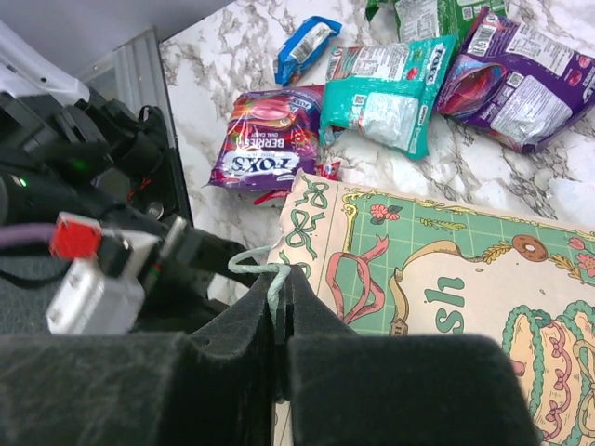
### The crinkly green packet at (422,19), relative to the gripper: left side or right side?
Right.

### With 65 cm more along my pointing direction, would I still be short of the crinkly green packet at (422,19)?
No.

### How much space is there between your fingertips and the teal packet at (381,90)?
32.2 cm.

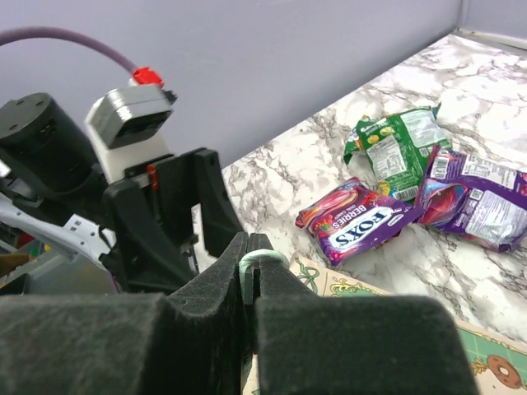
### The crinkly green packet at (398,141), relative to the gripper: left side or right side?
Right.

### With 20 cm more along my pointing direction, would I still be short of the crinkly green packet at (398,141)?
Yes.

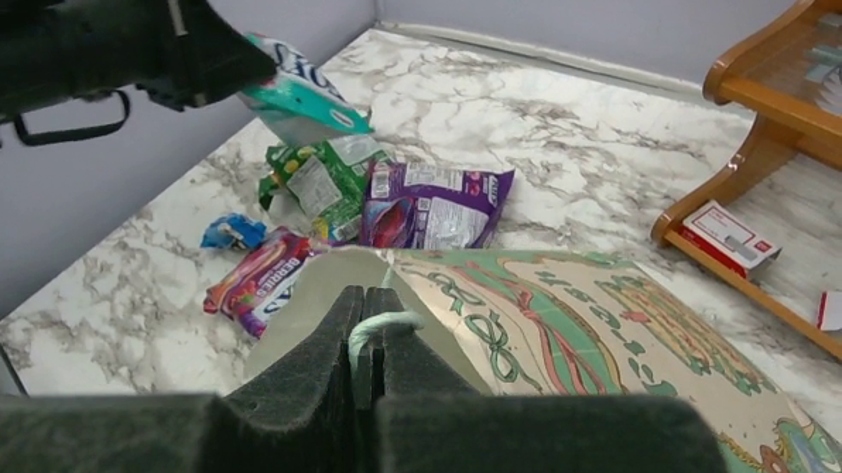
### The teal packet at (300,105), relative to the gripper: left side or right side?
Left.

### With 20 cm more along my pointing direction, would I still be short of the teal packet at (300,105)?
Yes.

